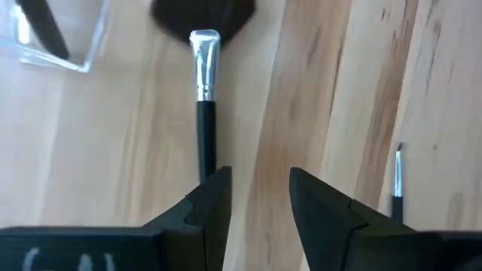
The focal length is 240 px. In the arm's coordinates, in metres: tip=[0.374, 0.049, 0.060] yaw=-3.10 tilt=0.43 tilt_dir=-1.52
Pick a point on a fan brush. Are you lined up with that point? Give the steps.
Fan brush: pixel (204, 90)
Going straight down, the gripper lands at: (258, 172)
Offset right in the picture ≈ -0.035 m
Offset up in the picture ≈ 0.053 m
Picture right, in the arm's axes = (cos(yaw), sin(yaw)) = (cos(-3.10), sin(-3.10)) = (-0.999, -0.042)
Picture up, in the arm's axes = (-sin(yaw), cos(yaw)) = (0.042, -0.999)
Move = offset right * picture right + offset up * picture up = -0.035 * (-0.999, -0.042) + 0.053 * (0.042, -0.999) = (0.037, -0.051) m
New position = tip + move = (0.374, 0.049) + (0.037, -0.051) = (0.411, -0.002) m
Distance to move = sqrt(0.037^2 + (-0.051)^2) = 0.063 m
Lined up (within 0.02 m)? 0.063 >= 0.02, so no
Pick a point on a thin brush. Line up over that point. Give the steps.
Thin brush: pixel (397, 177)
Going straight down, the gripper lands at: (258, 172)
Offset right in the picture ≈ 0.094 m
Offset up in the picture ≈ -0.004 m
Picture right, in the arm's axes = (cos(yaw), sin(yaw)) = (cos(-3.10), sin(-3.10)) = (-0.999, -0.042)
Picture up, in the arm's axes = (-sin(yaw), cos(yaw)) = (0.042, -0.999)
Move = offset right * picture right + offset up * picture up = 0.094 * (-0.999, -0.042) + (-0.004) * (0.042, -0.999) = (-0.094, 0.000) m
New position = tip + move = (0.374, 0.049) + (-0.094, 0.000) = (0.280, 0.049) m
Distance to move = sqrt((-0.094)^2 + 0.000^2) = 0.094 m
Lined up to begin with (within 0.02 m)? 0.094 >= 0.02, so no
